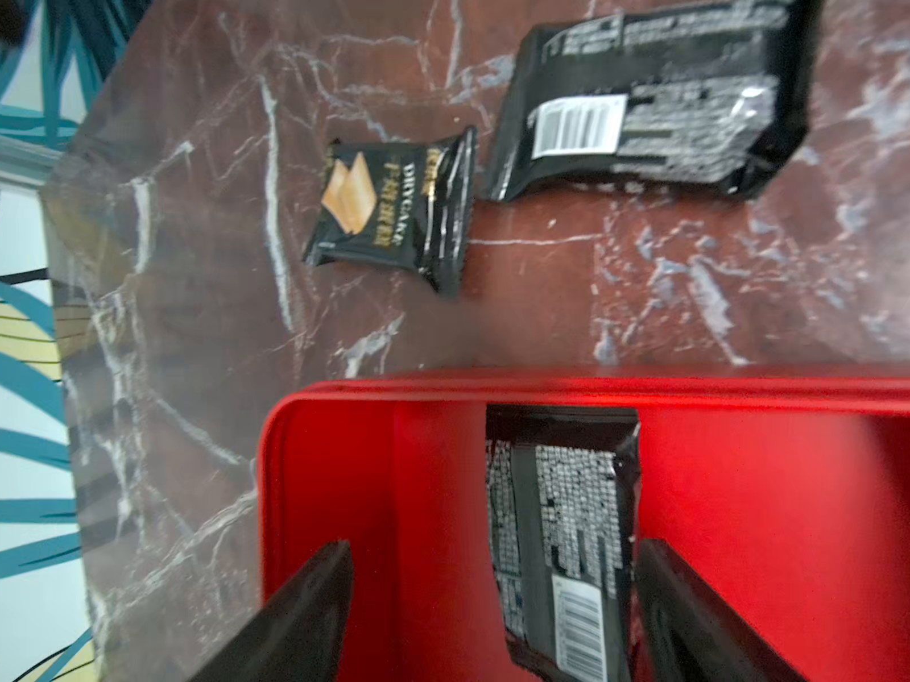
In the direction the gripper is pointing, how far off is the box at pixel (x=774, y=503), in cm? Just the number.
0.9
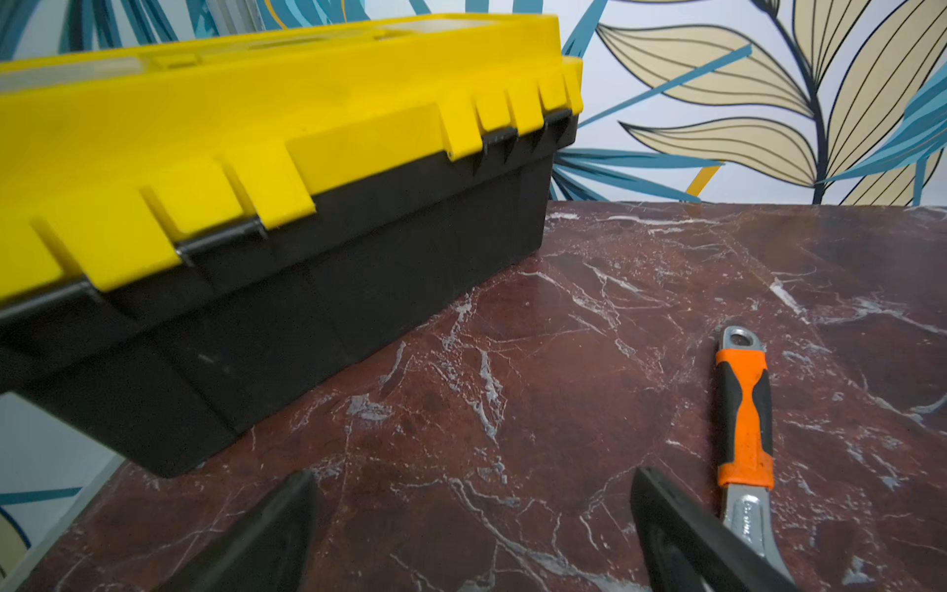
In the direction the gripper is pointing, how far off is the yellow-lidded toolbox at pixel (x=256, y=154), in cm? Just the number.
8.1
